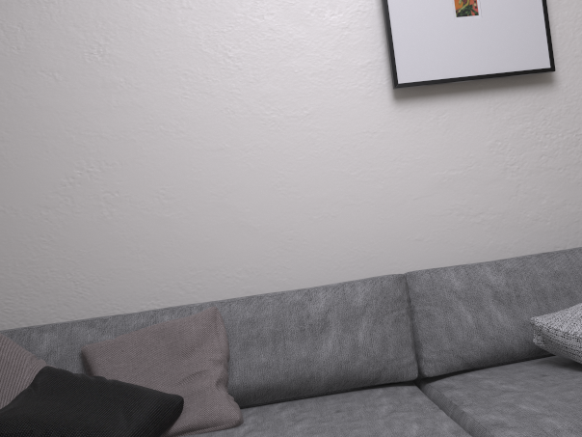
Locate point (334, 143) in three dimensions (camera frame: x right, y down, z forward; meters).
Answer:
(0.15, -0.26, 2.89)

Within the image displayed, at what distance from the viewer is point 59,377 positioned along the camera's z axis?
2.26 meters

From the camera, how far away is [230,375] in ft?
8.11

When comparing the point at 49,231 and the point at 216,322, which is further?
the point at 49,231

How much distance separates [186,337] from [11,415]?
52cm

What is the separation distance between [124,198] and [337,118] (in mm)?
748

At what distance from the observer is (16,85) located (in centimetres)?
283

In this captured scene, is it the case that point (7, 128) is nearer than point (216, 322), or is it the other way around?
point (216, 322)

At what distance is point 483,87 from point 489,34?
18cm

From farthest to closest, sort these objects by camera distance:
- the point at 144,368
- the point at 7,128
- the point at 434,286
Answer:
the point at 7,128, the point at 434,286, the point at 144,368

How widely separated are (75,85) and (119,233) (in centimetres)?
50

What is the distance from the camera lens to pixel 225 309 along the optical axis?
8.38 feet

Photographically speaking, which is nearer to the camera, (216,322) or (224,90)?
(216,322)

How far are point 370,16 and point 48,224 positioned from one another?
126 cm

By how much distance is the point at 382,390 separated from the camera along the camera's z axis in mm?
2493

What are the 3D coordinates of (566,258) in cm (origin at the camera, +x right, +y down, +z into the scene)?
(87, 13, 265)

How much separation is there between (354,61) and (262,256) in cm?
73

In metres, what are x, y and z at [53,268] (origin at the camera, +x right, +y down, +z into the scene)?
(-0.75, 0.16, 2.84)

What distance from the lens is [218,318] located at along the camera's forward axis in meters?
2.48

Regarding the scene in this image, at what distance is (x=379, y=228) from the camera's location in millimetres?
2906

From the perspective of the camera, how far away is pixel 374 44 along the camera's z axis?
2.90m

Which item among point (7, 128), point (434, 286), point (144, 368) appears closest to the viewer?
point (144, 368)

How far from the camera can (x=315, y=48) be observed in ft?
9.49
